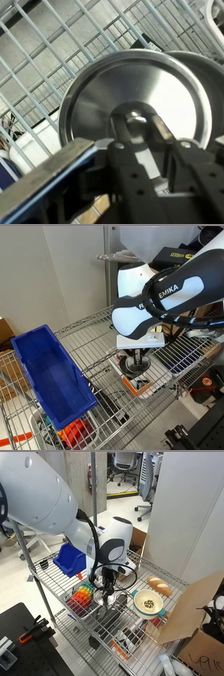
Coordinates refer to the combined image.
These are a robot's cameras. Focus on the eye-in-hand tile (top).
Give me the depth of the silvery round lid at pixel (97,93). Report lengths in cm.
=> roughly 19.3 cm
Give me the depth of the spot at (21,2). Report lengths in cm.
=> roughly 22.8 cm
Give me the depth of the spot at (200,110). Report lengths in cm.
=> roughly 18.9 cm
